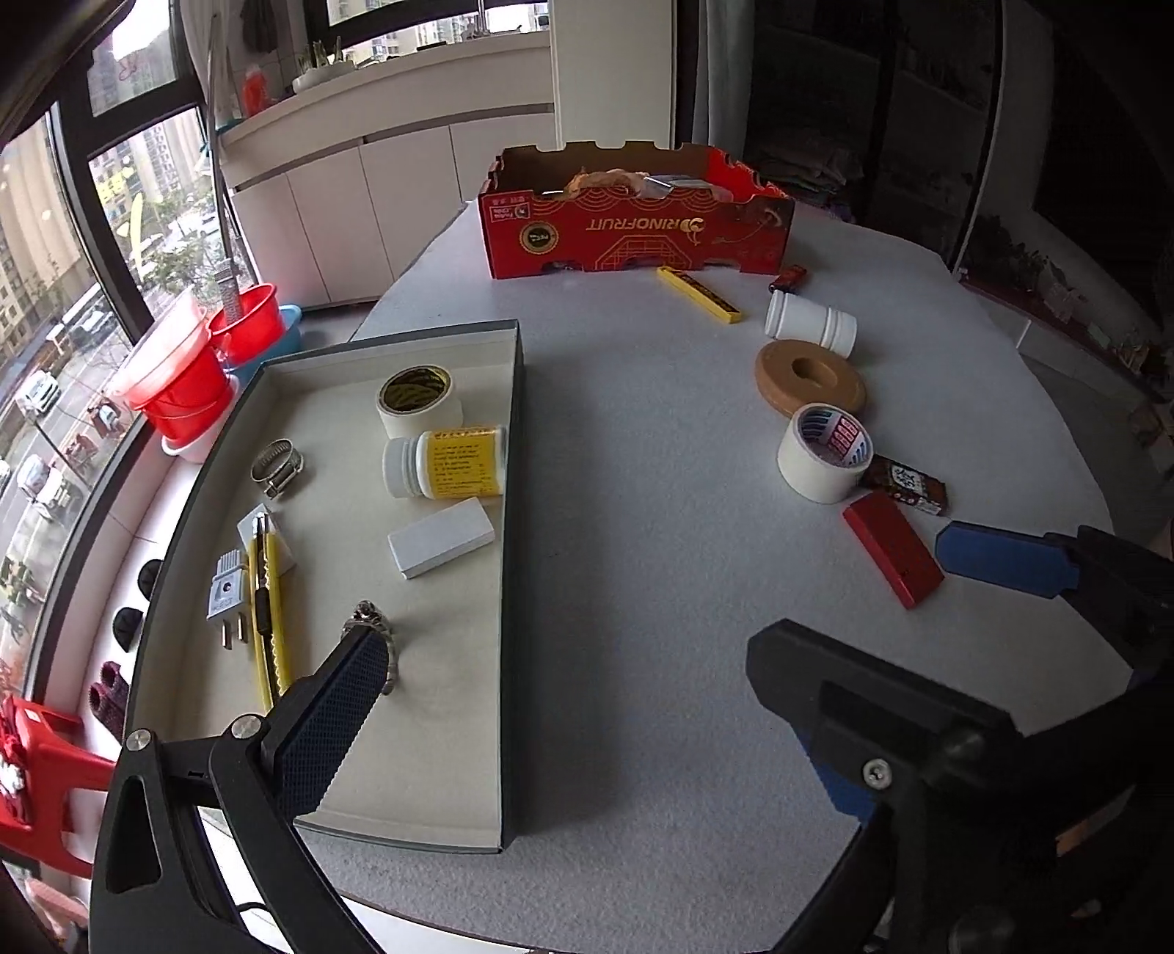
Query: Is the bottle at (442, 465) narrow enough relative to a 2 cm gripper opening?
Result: No
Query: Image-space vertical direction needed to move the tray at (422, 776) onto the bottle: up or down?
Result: up
